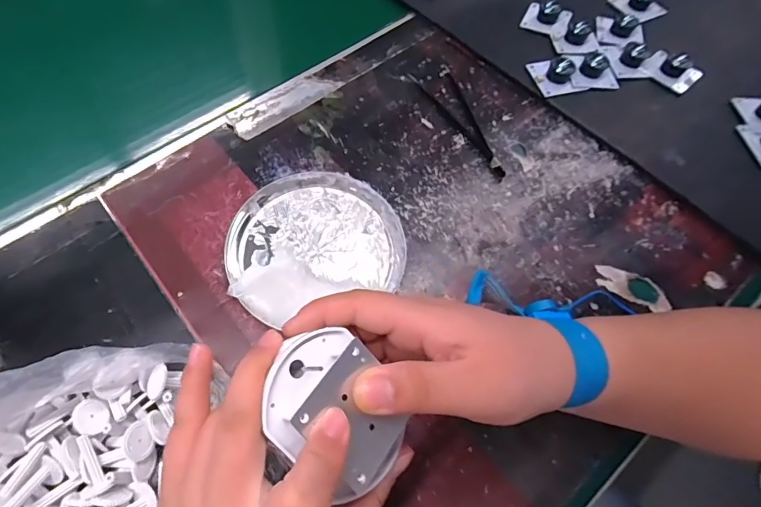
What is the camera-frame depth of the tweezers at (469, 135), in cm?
39.3
